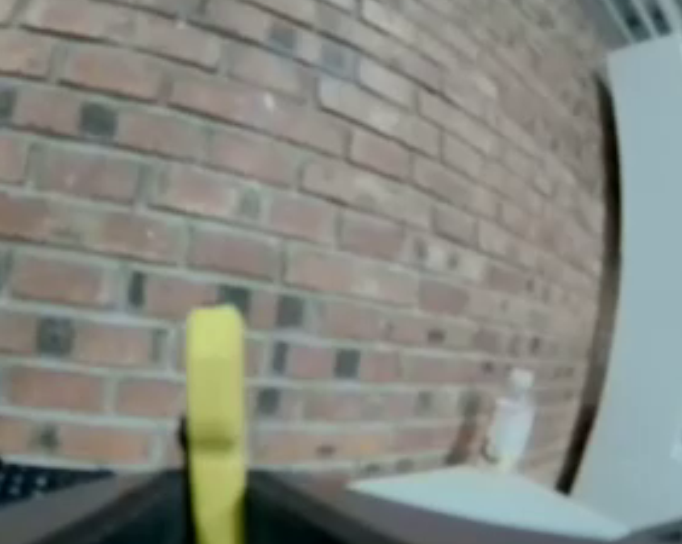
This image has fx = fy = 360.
The scene depth at the knife located at [214, 492] is three inches.
Straight-line distance, the surface at [339, 20] to the knife located at [214, 492]: twenty-three inches.
The distance of the surface at [448, 380] from the surface at [117, 27] is about twenty-seven inches.
Looking at the surface at [117, 27] and the surface at [339, 20], the camera sits closer to the surface at [117, 27].
The z-distance from the camera to the surface at [293, 182] is seventeen inches.
